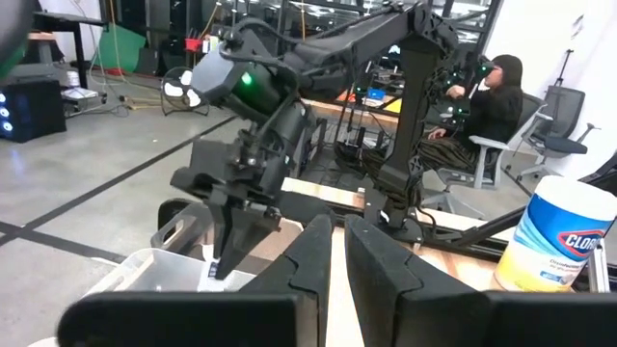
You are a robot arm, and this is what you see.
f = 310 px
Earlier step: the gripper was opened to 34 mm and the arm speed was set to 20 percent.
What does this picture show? It shows a black robot arm working over a plastic container in a lab-like room, seen from above another gripper's fingers.
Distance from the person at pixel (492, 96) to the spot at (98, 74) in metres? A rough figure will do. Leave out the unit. 5.1
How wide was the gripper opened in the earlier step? 34 mm
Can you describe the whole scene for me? A black robot arm reaches down into a pale plastic container beside a wooden work surface, with the dark fingers of another gripper in the foreground. A Clorox wipes tub stands on the right, and behind it a person in a dark hooded top sits in an office chair. The room looks like a workshop or lab, with a grey floor marked by dark lines and shelving at the back.
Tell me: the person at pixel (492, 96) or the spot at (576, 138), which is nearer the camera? person at pixel (492, 96)
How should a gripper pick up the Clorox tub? Grip it around its sides with gentle, even pressure and keep it upright.
